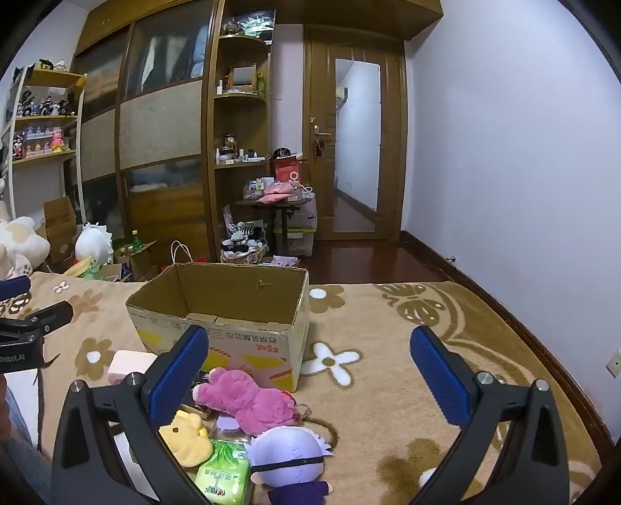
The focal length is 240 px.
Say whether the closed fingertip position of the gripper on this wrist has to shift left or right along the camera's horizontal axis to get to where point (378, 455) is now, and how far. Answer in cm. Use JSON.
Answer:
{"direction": "right", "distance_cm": 7.2}

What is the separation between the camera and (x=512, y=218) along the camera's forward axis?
88.5 cm

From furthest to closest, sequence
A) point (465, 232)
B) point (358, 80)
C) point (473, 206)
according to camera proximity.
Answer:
point (358, 80)
point (465, 232)
point (473, 206)

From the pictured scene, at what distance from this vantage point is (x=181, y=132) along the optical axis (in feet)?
3.712

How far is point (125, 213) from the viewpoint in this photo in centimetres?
128.4

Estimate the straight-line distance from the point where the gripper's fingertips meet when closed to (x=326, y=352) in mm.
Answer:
239

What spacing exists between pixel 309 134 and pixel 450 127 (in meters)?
1.096

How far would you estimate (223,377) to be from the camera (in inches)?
9.21

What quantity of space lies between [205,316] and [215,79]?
1.360 metres

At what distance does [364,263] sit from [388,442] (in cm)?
161.8

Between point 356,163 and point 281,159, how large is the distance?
67.4 cm

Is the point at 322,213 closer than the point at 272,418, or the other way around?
the point at 272,418

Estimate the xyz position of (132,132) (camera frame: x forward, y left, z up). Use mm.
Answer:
(1069, 1142, 809)

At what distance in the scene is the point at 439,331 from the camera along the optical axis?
0.364m

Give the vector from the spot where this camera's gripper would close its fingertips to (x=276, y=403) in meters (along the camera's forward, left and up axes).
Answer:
(0.083, 0.035, -0.113)

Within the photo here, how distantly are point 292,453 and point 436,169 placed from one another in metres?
1.899

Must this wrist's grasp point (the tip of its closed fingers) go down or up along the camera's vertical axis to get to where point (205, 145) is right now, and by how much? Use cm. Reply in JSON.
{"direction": "up", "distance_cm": 68.7}

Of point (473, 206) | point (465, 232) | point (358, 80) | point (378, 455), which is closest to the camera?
point (378, 455)

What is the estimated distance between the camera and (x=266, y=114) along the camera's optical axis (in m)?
1.364

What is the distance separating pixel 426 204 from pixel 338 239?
2.782 feet

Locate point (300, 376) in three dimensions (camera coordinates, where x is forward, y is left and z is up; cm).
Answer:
(30.2, 1.2, -16.3)

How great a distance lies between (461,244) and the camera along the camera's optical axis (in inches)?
53.21

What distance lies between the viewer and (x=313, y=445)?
6.84 inches

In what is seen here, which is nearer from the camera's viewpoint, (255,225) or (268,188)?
(268,188)

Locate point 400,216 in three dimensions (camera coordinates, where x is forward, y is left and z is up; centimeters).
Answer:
(211.5, -85.4, 39.4)

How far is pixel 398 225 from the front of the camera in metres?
2.154

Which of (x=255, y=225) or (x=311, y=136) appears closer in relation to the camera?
(x=255, y=225)
